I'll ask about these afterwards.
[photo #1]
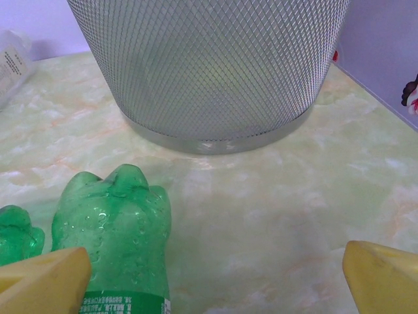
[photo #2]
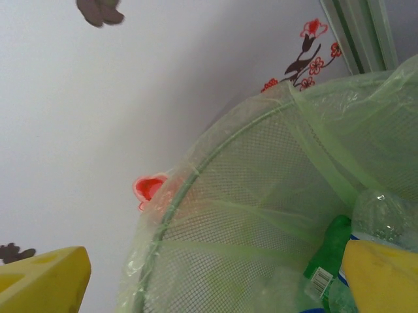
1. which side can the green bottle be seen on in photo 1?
Left.
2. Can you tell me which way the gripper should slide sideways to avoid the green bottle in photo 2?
Left.
